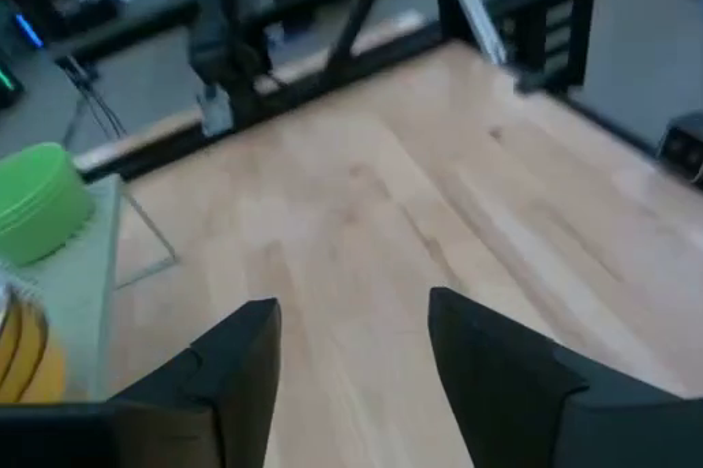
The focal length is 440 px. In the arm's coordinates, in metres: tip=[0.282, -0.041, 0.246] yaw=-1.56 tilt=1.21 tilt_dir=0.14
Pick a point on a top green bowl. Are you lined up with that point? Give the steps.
Top green bowl: at (12, 187)
Going straight down, the gripper lands: below the image
Gap right in the image ~ -0.341 m
Gap up in the image ~ 0.277 m
Image right, in the arm's axes = (cos(yaw), sin(yaw)) = (cos(-1.56), sin(-1.56)) = (0.011, -1.000)
Image up, in the arm's axes = (-sin(yaw), cos(yaw)) = (1.000, 0.011)
Move = gap right * image right + gap up * image up = -0.341 * (0.011, -1.000) + 0.277 * (1.000, 0.011) = (0.273, 0.344) m
New position = tip + move = (0.282, -0.041) + (0.273, 0.344) = (0.555, 0.303) m
Length of the move = sqrt(0.273**2 + 0.344**2) = 0.439 m
Lined up (within 0.02 m)? 0.439 >= 0.02, so no
